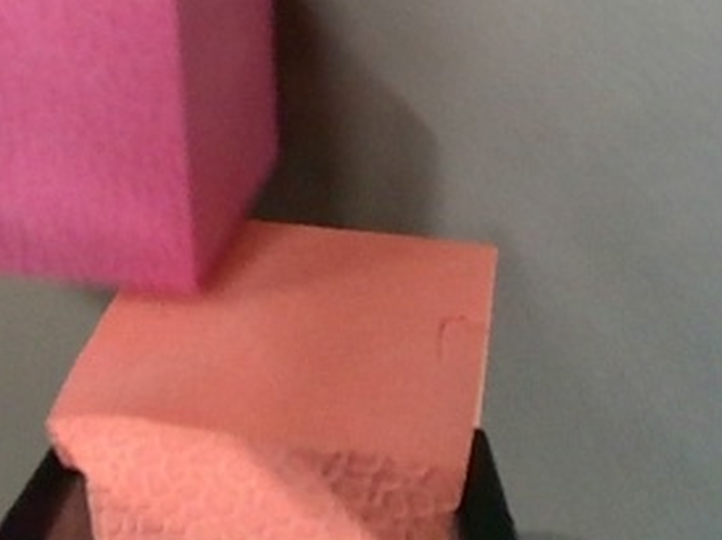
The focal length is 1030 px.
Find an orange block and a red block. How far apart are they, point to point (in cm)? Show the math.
Orange block: pixel (267, 507), depth ≈ 14.0 cm
Red block: pixel (38, 64), depth ≈ 14.9 cm
Gap across the image ≈ 7.0 cm
Depth gap = 14.9 − 14.0 = 0.9 cm
Distance = √(gap across the image² + depth gap²) = √(7.0² + 0.9²) = 7.1 cm
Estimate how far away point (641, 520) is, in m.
0.230
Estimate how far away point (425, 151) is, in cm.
20.8
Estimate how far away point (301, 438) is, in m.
0.137
